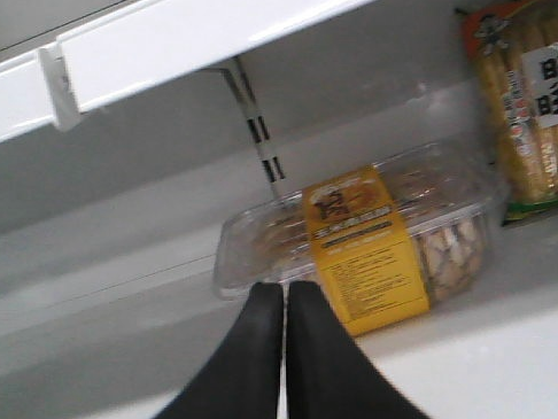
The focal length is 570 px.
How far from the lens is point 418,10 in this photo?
0.559 meters

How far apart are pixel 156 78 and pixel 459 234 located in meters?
0.303

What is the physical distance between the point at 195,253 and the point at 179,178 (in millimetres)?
99

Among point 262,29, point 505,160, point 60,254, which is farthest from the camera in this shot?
point 60,254

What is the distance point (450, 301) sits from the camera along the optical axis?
479 mm

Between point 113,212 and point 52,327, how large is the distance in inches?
6.91

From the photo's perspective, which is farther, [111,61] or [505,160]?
[505,160]

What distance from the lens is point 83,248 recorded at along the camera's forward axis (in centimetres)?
70.5

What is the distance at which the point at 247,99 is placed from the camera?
1.989 ft

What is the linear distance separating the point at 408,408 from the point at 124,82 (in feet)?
0.577

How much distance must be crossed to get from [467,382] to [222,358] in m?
0.354

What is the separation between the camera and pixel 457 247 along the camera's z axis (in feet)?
1.468

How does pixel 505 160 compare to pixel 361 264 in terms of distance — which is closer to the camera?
pixel 361 264

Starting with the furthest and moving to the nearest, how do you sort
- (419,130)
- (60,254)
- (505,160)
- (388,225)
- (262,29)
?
(60,254) → (419,130) → (505,160) → (388,225) → (262,29)

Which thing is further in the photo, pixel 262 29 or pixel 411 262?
pixel 411 262

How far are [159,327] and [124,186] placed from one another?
167mm

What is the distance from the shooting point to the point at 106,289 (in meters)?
0.728

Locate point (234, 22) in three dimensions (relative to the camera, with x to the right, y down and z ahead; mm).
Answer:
(-16, -68, 205)

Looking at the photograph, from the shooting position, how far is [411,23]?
564 millimetres

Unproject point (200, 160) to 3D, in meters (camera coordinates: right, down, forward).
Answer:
(-0.089, -0.056, 0.641)

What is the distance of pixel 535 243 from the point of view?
50.6 centimetres

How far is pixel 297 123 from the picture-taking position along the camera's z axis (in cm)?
61.5

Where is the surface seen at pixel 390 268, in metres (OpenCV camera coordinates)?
(0.086, 0.045, 0.437)
